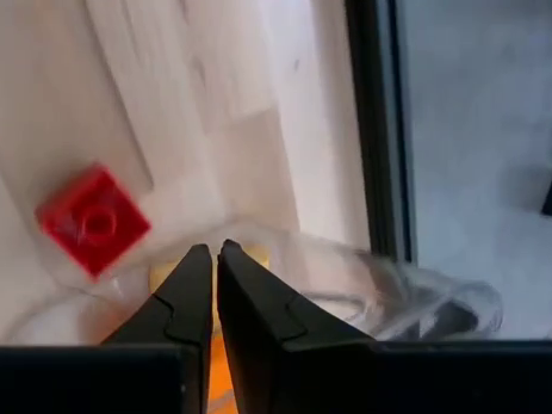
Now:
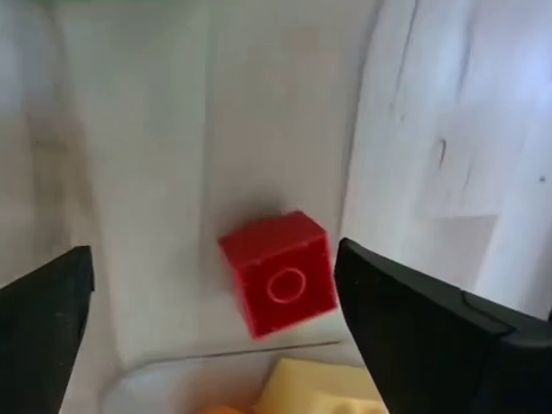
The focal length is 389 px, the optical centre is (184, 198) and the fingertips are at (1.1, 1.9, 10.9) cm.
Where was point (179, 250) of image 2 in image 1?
[7, 234]
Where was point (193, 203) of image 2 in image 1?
[0, 190]
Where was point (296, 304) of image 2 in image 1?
[115, 238]
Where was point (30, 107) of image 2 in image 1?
out of view
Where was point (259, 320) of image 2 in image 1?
[89, 262]
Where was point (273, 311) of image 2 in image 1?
[99, 251]
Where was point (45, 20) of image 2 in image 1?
out of view
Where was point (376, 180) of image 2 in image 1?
[154, 113]
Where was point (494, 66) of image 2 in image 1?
out of view
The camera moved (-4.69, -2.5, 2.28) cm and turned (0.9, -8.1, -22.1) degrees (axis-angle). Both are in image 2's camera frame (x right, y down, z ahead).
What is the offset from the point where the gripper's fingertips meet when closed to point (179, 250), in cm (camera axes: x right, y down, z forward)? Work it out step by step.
Same point in image 1: (7, 234)
Lens distortion: small
With the camera's turn undone = (7, 234) rotated by (-0.9, 8.1, 22.1) degrees = (67, 182)
Parallax in x = 67 - 179 = -112 px
Pixels from centre = 67 - 184 = -117 px
Depth = (focal length × move right - pixels from centre × move ahead) / parallax = (389 × (-4.69) - (-117) × 2.28) / (-112) = (-1824.41 - (-266.76)) / (-112) = -1557.65 / (-112) = 13.9 cm
Right of the camera = (x - centre x) × depth / focal length = (179 - 184) × 13.9 / 389 = -0.2 cm
Down from the camera = (y - centre y) × depth / focal length = (250 - 198) × 13.9 / 389 = 1.9 cm
From the fingertips = (right, down, depth) - fingertips = (-0.2, 1.9, 13.9) - (1.1, 1.9, 10.9) = (-1.3, 0.0, 3.0) cm
Between the fingers? no
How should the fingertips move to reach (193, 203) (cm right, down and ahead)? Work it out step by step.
Same point in image 1: (0, 190)
Lens distortion: small
With the camera's turn undone = (0, 190) rotated by (-0.9, 8.1, 22.1) degrees = (77, 141)
Parallax in x = 77 - 193 = -116 px
Pixels from centre = 77 - 184 = -107 px
Depth = (focal length × move right - pixels from centre × move ahead) / parallax = (389 × (-4.69) - (-107) × 2.28) / (-116) = (-1824.41 - (-243.96)) / (-116) = -1580.45 / (-116) = 13.6 cm
Right of the camera = (x - centre x) × depth / focal length = (193 - 184) × 13.6 / 389 = 0.3 cm
Down from the camera = (y - centre y) × depth / focal length = (203 - 198) × 13.6 / 389 = 0.2 cm
From the fingertips = (right, down, depth) - fingertips = (0.3, 0.2, 13.6) - (1.1, 1.9, 10.9) = (-0.8, -1.7, 2.7) cm
Between the fingers? no
